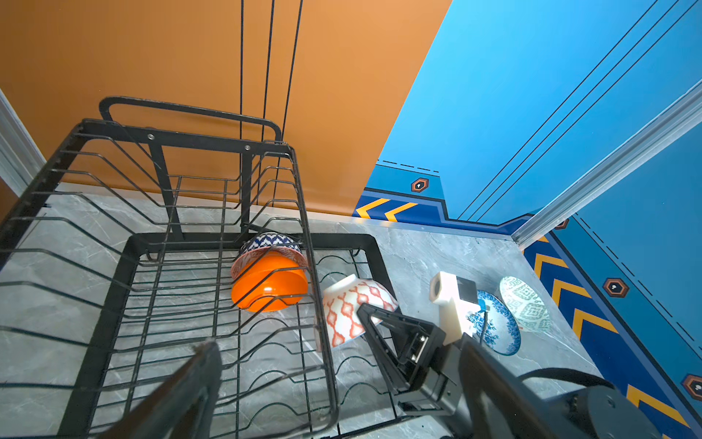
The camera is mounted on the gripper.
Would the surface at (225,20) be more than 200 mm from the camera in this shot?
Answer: Yes.
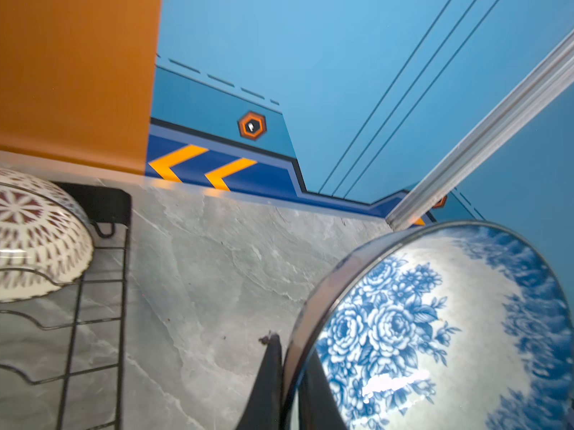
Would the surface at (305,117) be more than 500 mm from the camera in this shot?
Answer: No.
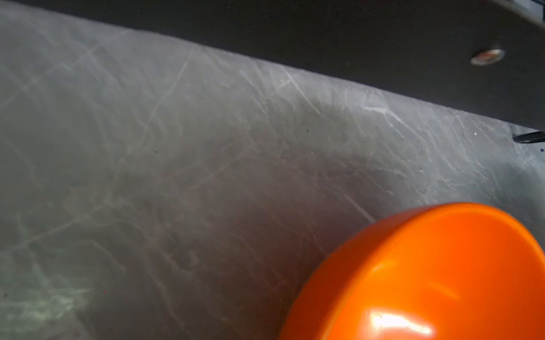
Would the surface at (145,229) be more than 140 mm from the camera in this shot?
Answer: No.
